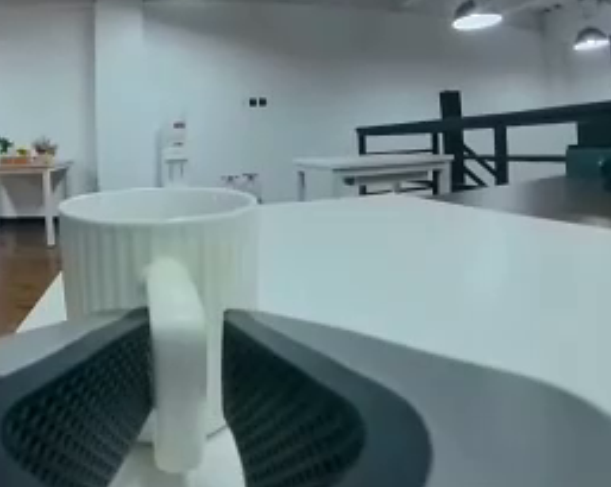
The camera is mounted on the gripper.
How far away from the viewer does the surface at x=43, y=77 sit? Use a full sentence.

The range from the camera to the surface at x=43, y=77 is 9.2 ft.

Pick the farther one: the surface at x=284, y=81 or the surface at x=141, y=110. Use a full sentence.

Of the surface at x=284, y=81 and the surface at x=141, y=110, the more distant from the viewpoint is the surface at x=284, y=81.

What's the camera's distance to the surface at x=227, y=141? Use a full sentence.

The photo places the surface at x=227, y=141 at a depth of 12.4 ft.

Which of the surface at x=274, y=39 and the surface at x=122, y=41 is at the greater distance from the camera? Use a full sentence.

Of the surface at x=274, y=39 and the surface at x=122, y=41, the camera is farther from the surface at x=274, y=39.

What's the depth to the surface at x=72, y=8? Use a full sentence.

The surface at x=72, y=8 is at a depth of 8.8 ft.

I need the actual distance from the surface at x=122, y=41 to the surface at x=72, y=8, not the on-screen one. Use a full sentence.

The Euclidean distance from the surface at x=122, y=41 to the surface at x=72, y=8 measures 2.5 ft.

